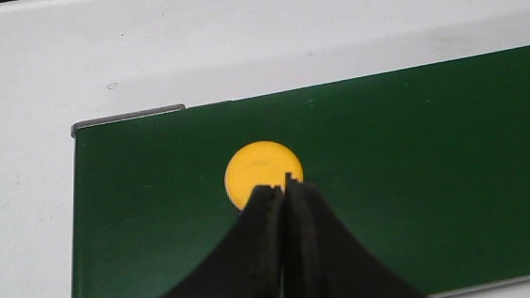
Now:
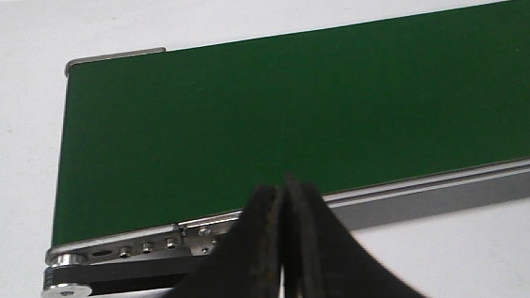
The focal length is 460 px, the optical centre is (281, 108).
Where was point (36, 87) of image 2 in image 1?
[42, 127]
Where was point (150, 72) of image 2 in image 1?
[168, 138]
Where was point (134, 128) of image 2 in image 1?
[154, 215]
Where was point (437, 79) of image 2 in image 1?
[506, 147]
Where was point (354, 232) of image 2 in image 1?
out of view
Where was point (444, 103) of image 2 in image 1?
[515, 182]
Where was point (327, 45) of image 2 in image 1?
[372, 99]
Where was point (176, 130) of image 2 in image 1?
[202, 217]
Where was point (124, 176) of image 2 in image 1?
[147, 280]
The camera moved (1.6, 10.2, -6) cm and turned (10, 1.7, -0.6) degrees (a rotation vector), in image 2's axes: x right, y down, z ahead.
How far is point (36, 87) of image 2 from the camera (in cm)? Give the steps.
Same point in image 1: (42, 127)
Lens distortion: small
Without the rotation = (42, 127) rotated by (-10, -1.7, 0.6) degrees = (18, 207)
Parallax in y = 207 - 87 = 120 px
Pixels from centre = 207 - 108 = 99 px
Depth = (focal length * move down - pixels from centre * move ahead) / parallax = (460 * 10.2 - 99 * (-6)) / 120 = (4692 - (-594)) / 120 = 5286 / 120 = 44.0 cm
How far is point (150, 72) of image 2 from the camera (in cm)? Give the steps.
Same point in image 1: (168, 138)
Lens distortion: small
Without the rotation = (168, 138) rotated by (-10, -1.7, 0.6) degrees = (149, 220)
Parallax in y = 220 - 72 = 148 px
Pixels from centre = 220 - 108 = 112 px
Depth = (focal length * move down - pixels from centre * move ahead) / parallax = (460 * 10.2 - 112 * (-6)) / 148 = (4692 - (-672)) / 148 = 5364 / 148 = 36.2 cm
